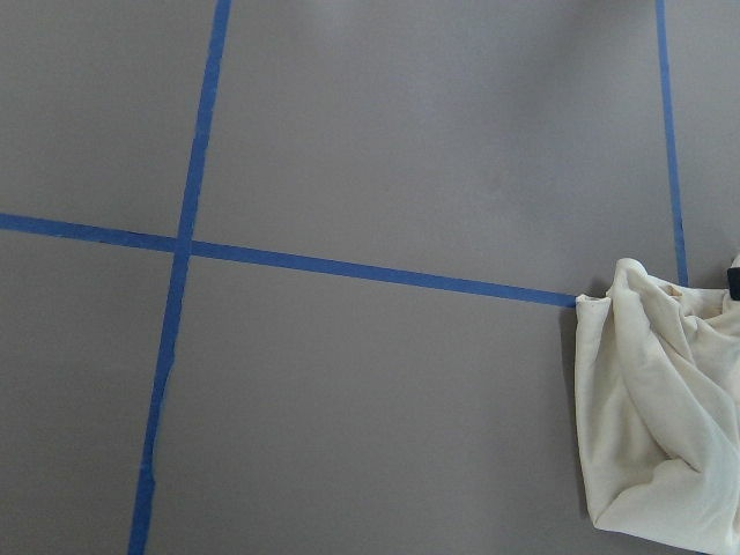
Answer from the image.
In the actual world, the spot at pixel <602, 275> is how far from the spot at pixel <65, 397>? The vector from the spot at pixel <602, 275> to the spot at pixel <65, 397> has a length of 39.3 centimetres.
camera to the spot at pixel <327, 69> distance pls The camera is separated from the spot at pixel <327, 69> by 40.6 centimetres.
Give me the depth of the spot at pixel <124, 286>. From the lens, the spot at pixel <124, 286> is about 33.3 centimetres away.
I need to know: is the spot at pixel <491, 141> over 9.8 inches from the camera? Yes.
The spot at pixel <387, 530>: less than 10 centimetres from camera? No.
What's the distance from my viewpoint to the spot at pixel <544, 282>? In camera coordinates, the spot at pixel <544, 282> has a depth of 41.9 centimetres.
